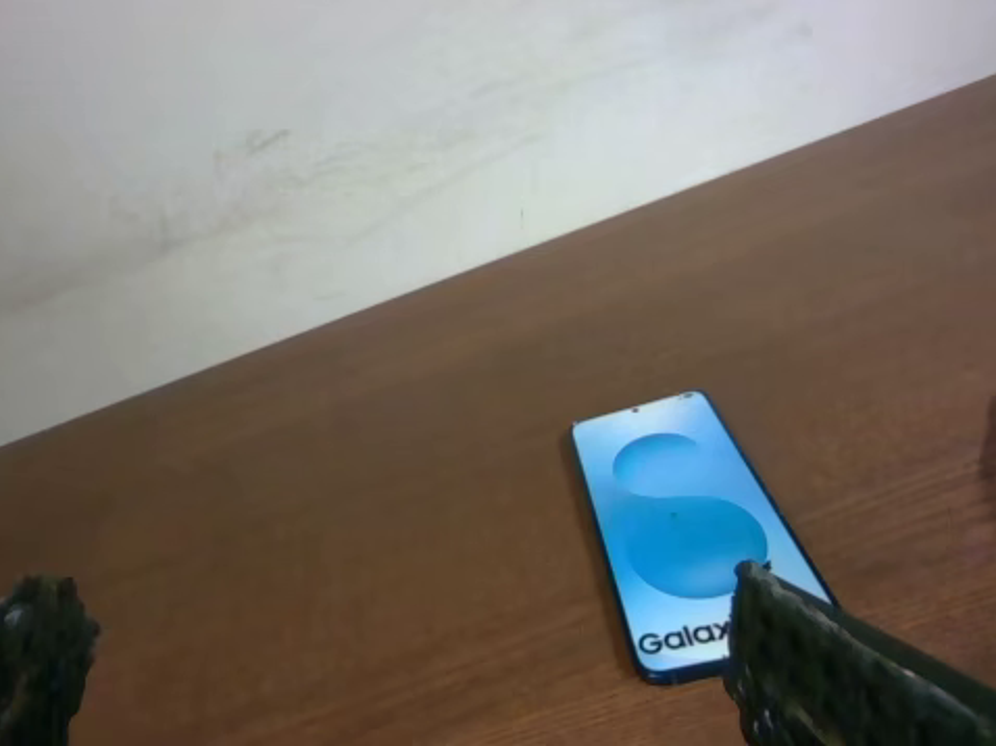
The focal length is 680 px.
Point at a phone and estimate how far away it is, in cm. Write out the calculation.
Pixel: (688, 517)
Endpoints: (609, 559), (778, 511)
Size in the image = sqrt((778 - 609)^2 + (559 - 511)^2) = 176 px
Actual size: about 7.3 cm
Depth = focal length * actual size / size in the image = 680 * 7.3 / 176 = 28.2 cm
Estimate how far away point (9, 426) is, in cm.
64.7
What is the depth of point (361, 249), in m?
0.606
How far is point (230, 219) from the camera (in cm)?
57.9
